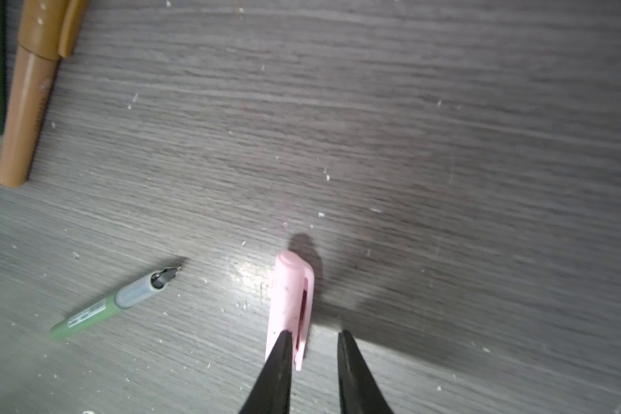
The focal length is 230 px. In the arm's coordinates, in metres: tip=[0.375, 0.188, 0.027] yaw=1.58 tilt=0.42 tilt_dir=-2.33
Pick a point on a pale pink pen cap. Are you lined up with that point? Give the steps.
Pale pink pen cap: pixel (293, 278)
Spot straight below the gripper: (321, 324)
Offset right in the picture ≈ -0.010 m
Offset up in the picture ≈ 0.023 m
Picture right, in the arm's axes = (cos(yaw), sin(yaw)) = (cos(1.58), sin(1.58)) = (-0.009, 1.000)
Picture up, in the arm's axes = (-sin(yaw), cos(yaw)) = (-1.000, -0.009)
Move = offset right · picture right + offset up · picture up = -0.010 · (-0.009, 1.000) + 0.023 · (-1.000, -0.009) = (-0.023, -0.010) m
Goal = tip + move = (0.375, 0.188) + (-0.023, -0.010) = (0.352, 0.178) m
Distance to move = √((-0.023)² + (-0.010)²) = 0.025 m
Lined up (within 0.02 m)? 0.025 ≥ 0.02, so no
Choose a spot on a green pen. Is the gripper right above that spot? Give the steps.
Green pen: pixel (153, 282)
Spot straight below the gripper: (321, 324)
Offset right in the picture ≈ -0.083 m
Offset up in the picture ≈ 0.013 m
Picture right, in the arm's axes = (cos(yaw), sin(yaw)) = (cos(1.58), sin(1.58)) = (-0.009, 1.000)
Picture up, in the arm's axes = (-sin(yaw), cos(yaw)) = (-1.000, -0.009)
Move = offset right · picture right + offset up · picture up = -0.083 · (-0.009, 1.000) + 0.013 · (-1.000, -0.009) = (-0.012, -0.083) m
Goal = tip + move = (0.375, 0.188) + (-0.012, -0.083) = (0.363, 0.105) m
Distance to move = √((-0.012)² + (-0.083)²) = 0.084 m
Lined up (within 0.02 m)? 0.084 ≥ 0.02, so no
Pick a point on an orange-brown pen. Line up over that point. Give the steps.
Orange-brown pen: pixel (51, 19)
Spot straight below the gripper: (321, 324)
Offset right in the picture ≈ -0.117 m
Offset up in the picture ≈ 0.125 m
Picture right, in the arm's axes = (cos(yaw), sin(yaw)) = (cos(1.58), sin(1.58)) = (-0.009, 1.000)
Picture up, in the arm's axes = (-sin(yaw), cos(yaw)) = (-1.000, -0.009)
Move = offset right · picture right + offset up · picture up = -0.117 · (-0.009, 1.000) + 0.125 · (-1.000, -0.009) = (-0.124, -0.118) m
Goal = tip + move = (0.375, 0.188) + (-0.124, -0.118) = (0.251, 0.070) m
Distance to move = √((-0.124)² + (-0.118)²) = 0.171 m
Lined up before moving (within 0.02 m)? 0.171 ≥ 0.02, so no
